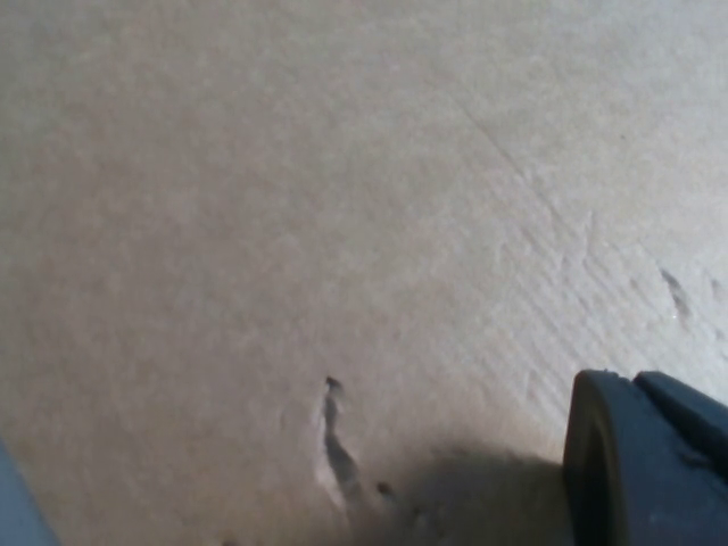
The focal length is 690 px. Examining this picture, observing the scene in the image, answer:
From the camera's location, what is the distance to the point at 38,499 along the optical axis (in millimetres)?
75

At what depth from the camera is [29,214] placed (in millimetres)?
92

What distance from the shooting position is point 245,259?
0.100m

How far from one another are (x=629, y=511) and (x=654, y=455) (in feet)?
0.035

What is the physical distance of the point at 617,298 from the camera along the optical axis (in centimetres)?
12.4

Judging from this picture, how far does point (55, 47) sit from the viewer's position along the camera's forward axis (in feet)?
0.356

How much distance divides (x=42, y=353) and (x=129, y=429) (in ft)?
0.046

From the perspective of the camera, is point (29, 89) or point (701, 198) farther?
point (701, 198)

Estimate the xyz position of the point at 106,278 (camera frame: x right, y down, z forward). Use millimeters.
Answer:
(-34, 0, 91)

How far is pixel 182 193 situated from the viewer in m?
0.102

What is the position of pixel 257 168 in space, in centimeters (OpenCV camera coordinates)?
(-1.7, -1.8, 11.0)

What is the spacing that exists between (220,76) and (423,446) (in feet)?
0.228

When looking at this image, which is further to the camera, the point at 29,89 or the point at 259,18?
the point at 259,18

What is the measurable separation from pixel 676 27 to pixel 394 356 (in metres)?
0.140

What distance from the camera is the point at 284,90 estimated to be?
122 mm

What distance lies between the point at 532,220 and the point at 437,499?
5.7cm

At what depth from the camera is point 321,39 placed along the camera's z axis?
133 mm

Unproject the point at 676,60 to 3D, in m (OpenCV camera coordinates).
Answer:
(0.078, -0.055, 0.176)

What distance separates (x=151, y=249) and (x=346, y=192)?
34mm

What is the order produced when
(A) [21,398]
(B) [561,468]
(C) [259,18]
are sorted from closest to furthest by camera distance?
1. (A) [21,398]
2. (B) [561,468]
3. (C) [259,18]

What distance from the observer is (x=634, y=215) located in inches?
5.41

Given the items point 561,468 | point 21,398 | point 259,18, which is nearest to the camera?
point 21,398

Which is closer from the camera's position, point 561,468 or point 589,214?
point 561,468
